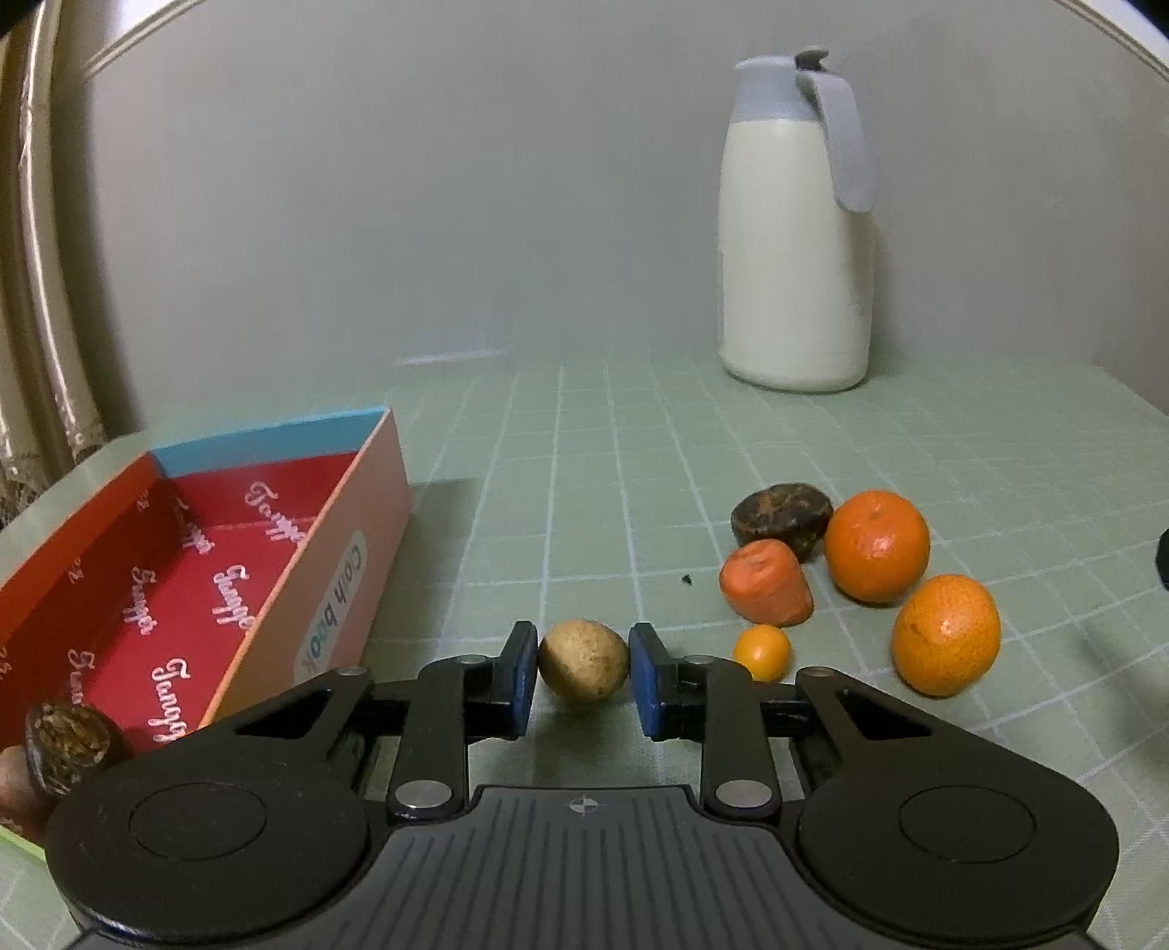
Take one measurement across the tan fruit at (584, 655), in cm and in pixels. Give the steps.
Actual size ~ 2.4 cm
Endpoints: (584, 620), (584, 705)
Apparent size = 705 - 620 = 85 px
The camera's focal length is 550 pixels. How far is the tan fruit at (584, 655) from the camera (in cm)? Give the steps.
Depth = focal length * actual size / apparent size = 550 * 2.4 / 85 = 15.5 cm
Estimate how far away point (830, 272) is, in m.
0.341
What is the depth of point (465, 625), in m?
0.204
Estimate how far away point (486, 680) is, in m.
0.106
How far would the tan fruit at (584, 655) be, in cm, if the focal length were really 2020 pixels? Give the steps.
Depth = focal length * actual size / apparent size = 2020 * 2.4 / 85 = 57.0 cm
